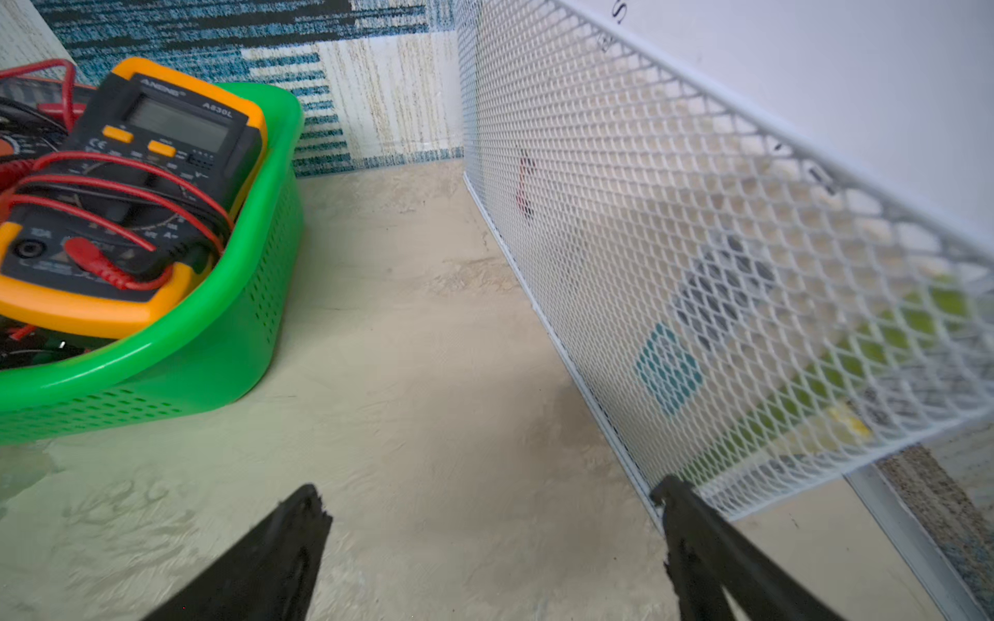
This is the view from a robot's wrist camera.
> How far in the gripper's pointing direction does the green basket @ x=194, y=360 lie beyond the fingertips in cm?
8.3
> how far ahead of the gripper tips is the yellow ANENG multimeter along its axis
Give it in cm.
13.6
> What left-right shift would put the TCP in line with the yellow ANENG multimeter in cm? Count right as positive.
-17.2
> What side-to-side motion aligns the claw with the green basket in cm? Use signs: + is right.
-15.2
